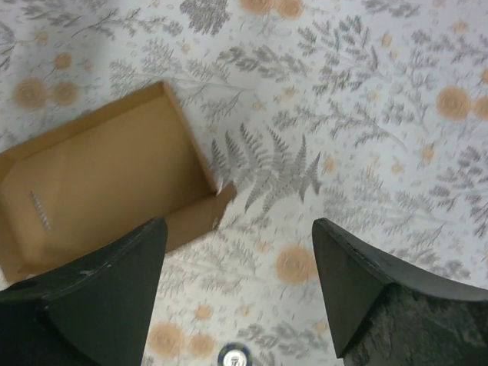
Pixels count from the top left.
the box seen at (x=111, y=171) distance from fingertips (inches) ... 11.0
